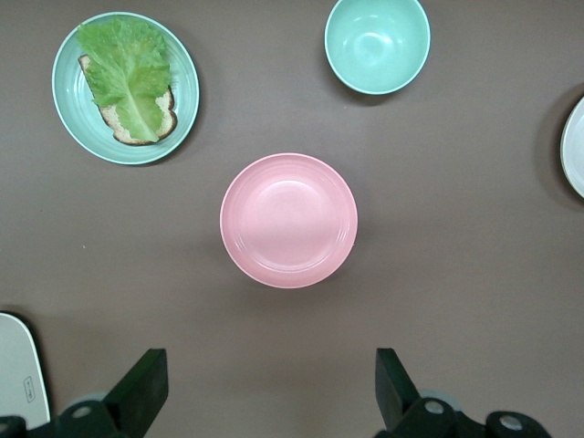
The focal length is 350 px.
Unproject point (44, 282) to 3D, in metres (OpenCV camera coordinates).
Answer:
(-0.391, 0.093, 0.547)

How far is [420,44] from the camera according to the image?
0.455 m

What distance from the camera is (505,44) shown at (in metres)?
0.497

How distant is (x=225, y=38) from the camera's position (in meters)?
0.495

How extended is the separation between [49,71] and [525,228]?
738 mm

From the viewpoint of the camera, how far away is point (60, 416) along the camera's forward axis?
103 mm

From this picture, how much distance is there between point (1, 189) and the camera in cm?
52.4

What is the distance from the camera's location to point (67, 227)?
21.02 inches

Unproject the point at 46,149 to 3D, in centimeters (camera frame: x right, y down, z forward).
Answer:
(-36.6, -10.9, 51.6)

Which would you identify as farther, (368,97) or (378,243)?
(378,243)

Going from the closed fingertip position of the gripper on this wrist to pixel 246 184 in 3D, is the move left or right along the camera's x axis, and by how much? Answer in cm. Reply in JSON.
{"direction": "left", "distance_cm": 5.9}

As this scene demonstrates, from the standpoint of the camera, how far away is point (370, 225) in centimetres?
53.6

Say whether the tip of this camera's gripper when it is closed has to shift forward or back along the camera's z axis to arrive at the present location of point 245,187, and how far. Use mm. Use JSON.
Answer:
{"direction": "forward", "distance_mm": 350}

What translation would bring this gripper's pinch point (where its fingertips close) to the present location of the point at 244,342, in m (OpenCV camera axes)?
(-0.071, 0.129, 0.399)

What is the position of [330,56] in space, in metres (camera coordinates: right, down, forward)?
(0.047, -0.219, 0.461)

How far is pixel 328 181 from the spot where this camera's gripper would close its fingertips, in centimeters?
37.1

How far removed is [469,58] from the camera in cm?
50.0

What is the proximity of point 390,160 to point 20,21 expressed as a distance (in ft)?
1.823

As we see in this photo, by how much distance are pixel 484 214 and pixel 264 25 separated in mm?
425

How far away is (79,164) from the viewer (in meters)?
0.520

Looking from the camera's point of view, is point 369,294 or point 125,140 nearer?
point 125,140

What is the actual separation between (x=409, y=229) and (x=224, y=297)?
0.303 meters

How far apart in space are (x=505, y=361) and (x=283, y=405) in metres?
0.370

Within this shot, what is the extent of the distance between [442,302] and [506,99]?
316 mm
